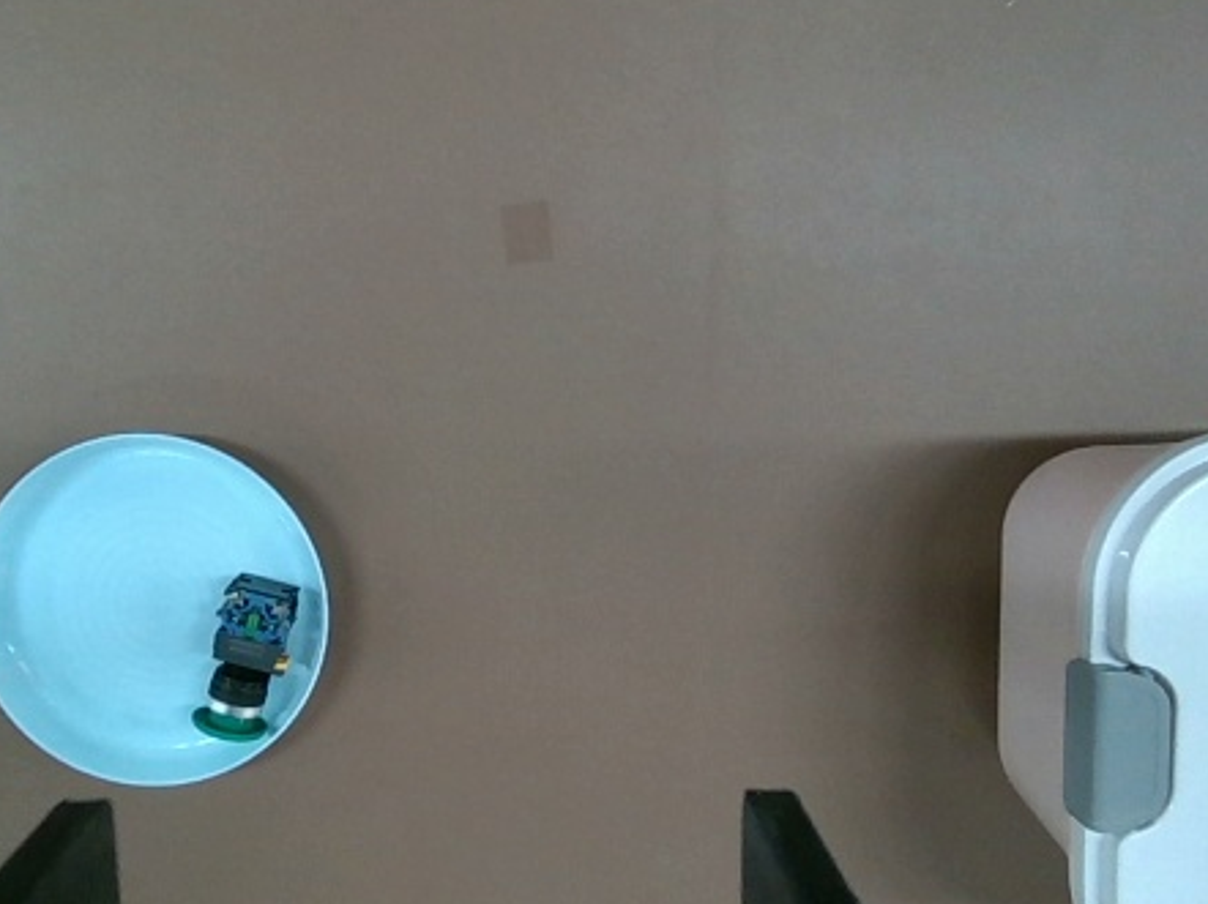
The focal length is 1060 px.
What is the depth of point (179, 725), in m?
0.56
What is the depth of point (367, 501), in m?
0.55
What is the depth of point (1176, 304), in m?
0.53
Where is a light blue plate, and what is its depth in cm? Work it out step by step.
Pixel: (107, 553)
Opposite edges: (147, 435), (147, 785)
Apparent size = 785 - 435 = 350 px
Physical size ≈ 18.1 cm
Distance = focal length · physical size / apparent size = 1060 · 18.1 / 350 = 54.8 cm
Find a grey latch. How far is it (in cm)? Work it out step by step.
Pixel: (1116, 703)
Opposite edges: (1115, 832), (1121, 668)
Apparent size = √((1121 - 1115)² + (832 - 668)²) = 164 px
Physical size ≈ 6.3 cm
Distance = focal length · physical size / apparent size = 1060 · 6.3 / 164 = 40.7 cm
